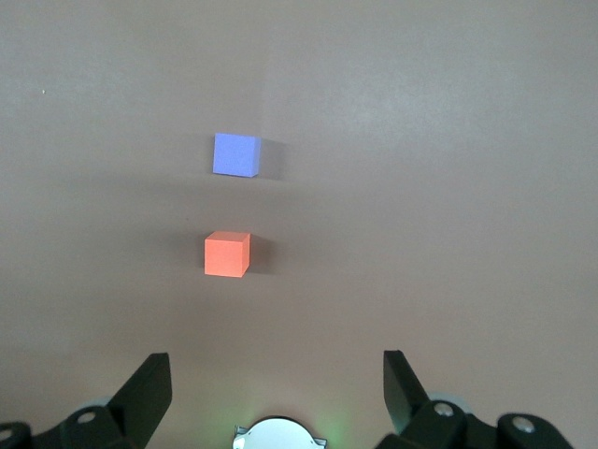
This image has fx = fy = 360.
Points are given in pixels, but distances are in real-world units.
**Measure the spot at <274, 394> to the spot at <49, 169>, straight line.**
~59.2 cm

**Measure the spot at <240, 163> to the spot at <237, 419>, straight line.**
~52.5 cm

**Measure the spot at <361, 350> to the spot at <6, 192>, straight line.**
~71.6 cm

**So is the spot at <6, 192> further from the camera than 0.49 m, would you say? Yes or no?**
yes

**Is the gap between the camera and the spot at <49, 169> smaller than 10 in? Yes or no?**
no

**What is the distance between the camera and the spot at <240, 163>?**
~55.0 cm

